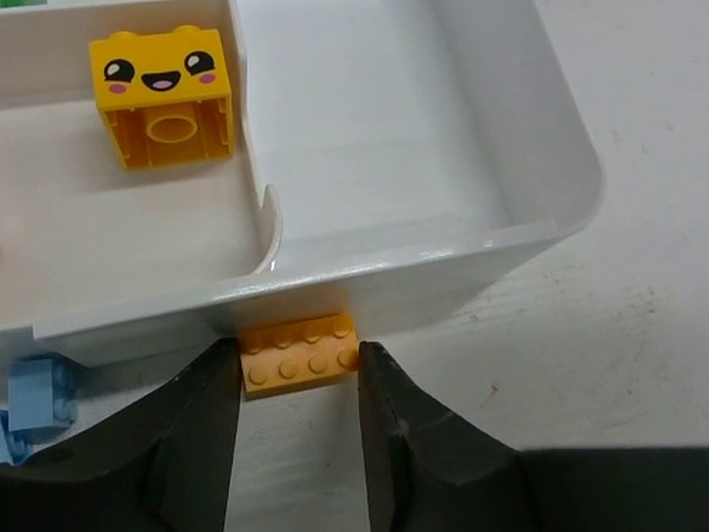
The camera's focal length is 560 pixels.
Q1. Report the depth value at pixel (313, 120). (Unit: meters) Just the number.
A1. 0.176

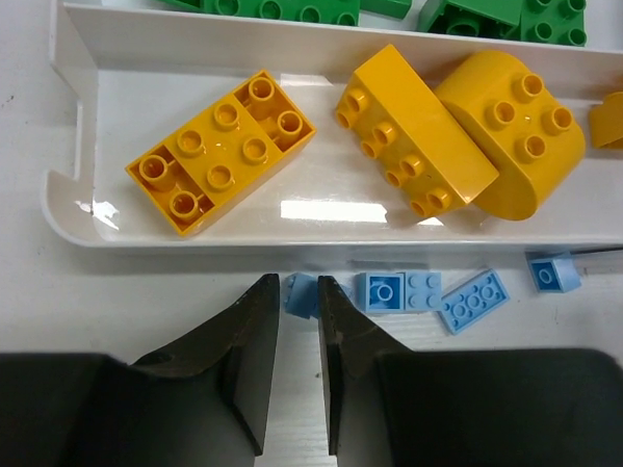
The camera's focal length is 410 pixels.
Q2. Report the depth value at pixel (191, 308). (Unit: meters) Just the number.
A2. 0.159

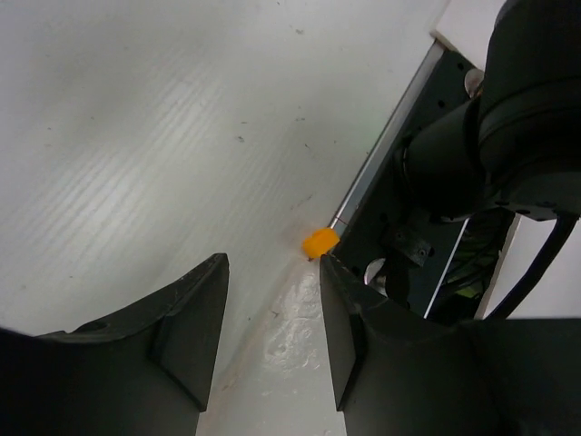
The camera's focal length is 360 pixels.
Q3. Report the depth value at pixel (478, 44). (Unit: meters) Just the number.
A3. 0.286

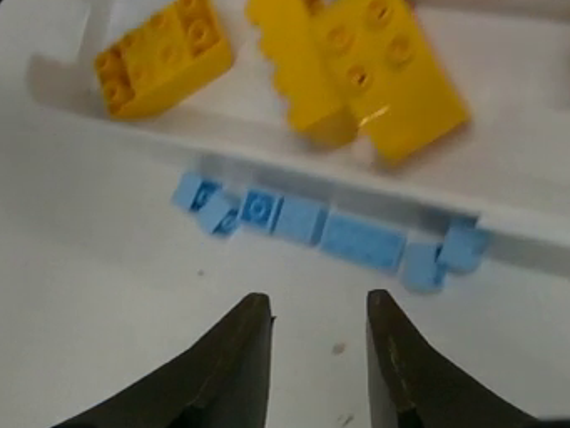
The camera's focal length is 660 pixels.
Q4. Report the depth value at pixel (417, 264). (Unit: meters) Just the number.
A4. 0.227

